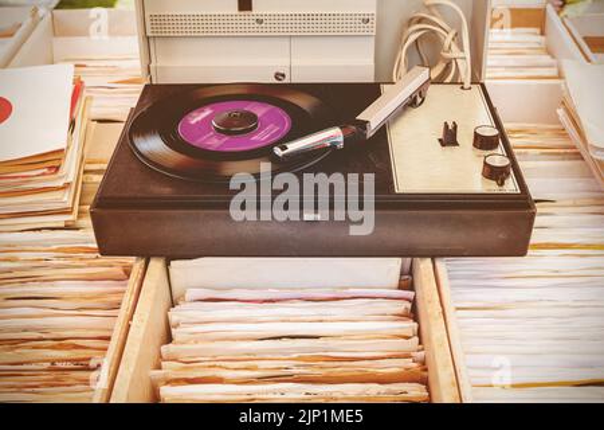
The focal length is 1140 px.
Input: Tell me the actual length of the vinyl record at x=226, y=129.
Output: Around 17.1 cm, longest side.
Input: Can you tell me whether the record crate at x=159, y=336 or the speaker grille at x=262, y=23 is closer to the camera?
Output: The record crate is nearer.
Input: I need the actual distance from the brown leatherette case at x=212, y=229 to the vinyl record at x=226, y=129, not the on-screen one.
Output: It comes to 10.8 cm.
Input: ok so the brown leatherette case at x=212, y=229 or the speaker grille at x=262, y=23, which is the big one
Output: The bigger one is the brown leatherette case.
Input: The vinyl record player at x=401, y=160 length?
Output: Approximately 33.0 cm.
